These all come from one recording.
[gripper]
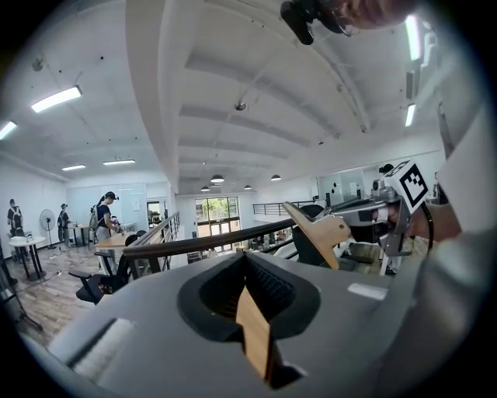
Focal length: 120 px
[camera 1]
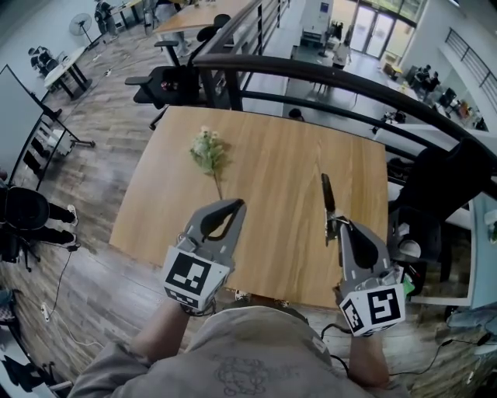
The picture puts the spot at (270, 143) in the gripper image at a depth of 5.42 metres.
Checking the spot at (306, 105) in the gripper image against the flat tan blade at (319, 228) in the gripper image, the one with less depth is the flat tan blade at (319, 228) in the gripper image.
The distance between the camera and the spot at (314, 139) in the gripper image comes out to 5.11 metres.
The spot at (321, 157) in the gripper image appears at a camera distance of 5.71 metres.
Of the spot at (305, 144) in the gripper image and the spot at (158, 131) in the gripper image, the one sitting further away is the spot at (305, 144) in the gripper image.
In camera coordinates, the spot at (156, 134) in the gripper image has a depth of 1.23 metres.
